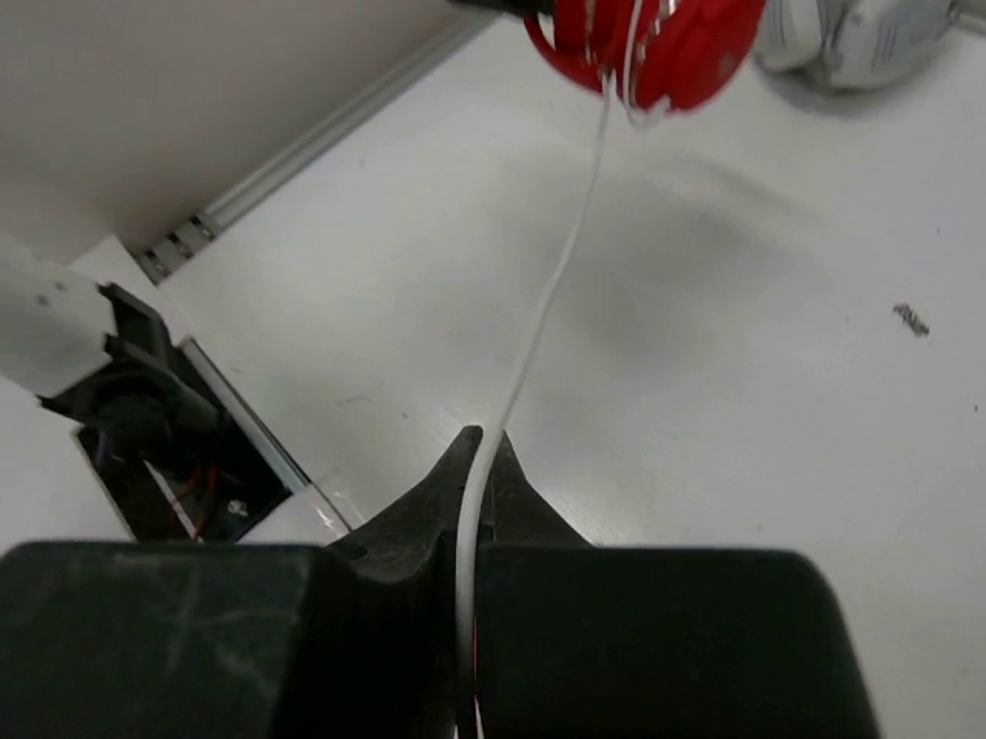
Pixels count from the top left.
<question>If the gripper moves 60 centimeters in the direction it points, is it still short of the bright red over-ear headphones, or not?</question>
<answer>no</answer>
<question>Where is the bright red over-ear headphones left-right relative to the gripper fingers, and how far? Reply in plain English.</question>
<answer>About 10.4 centimeters to the right.</answer>
